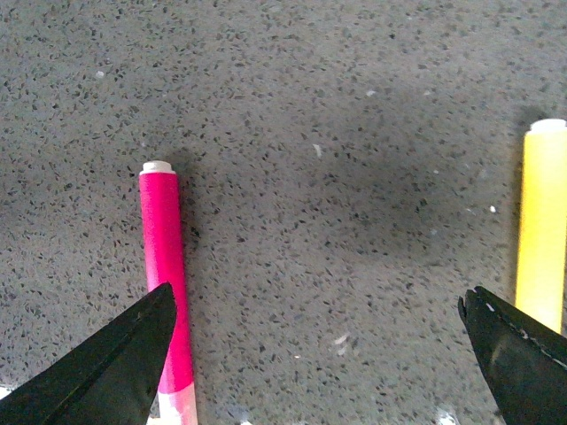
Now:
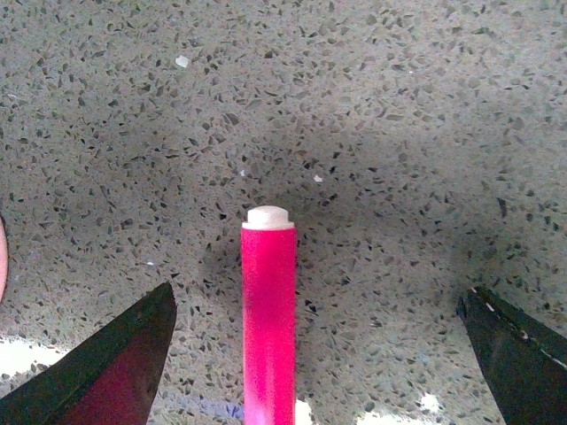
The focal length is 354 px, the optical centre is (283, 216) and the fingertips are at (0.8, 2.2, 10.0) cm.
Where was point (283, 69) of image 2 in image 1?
[165, 73]
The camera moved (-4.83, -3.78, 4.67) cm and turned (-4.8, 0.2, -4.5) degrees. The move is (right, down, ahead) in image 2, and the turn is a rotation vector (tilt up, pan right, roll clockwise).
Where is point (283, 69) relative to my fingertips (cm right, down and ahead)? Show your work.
In image 1: (165, 73)
Lens distortion: small
Corrected for the turn = (165, 73) rotated by (4.8, -0.2, 4.5) degrees = (172, 28)
Parallax in x = 172 - 283 = -111 px
Pixels from centre = 172 - 283 = -111 px
Depth = (focal length · move right - pixels from centre · move ahead) / parallax = (354 · (-4.83) - (-111) · 4.67) / (-111) = (-1709.82 - (-518.37)) / (-111) = -1191.45 / (-111) = 10.7 cm
Right of the camera = (x - centre x) · depth / focal length = (283 - 283) · 10.7 / 354 = 0.0 cm
Down from the camera = (y - centre y) · depth / focal length = (69 - 216) · 10.7 / 354 = -4.4 cm
From the fingertips = (right, down, depth) - fingertips = (0.0, -4.4, 10.7) - (0.8, 2.2, 10.0) = (-0.8, -6.6, 0.7) cm
Would closing now pinch that exact spot? no
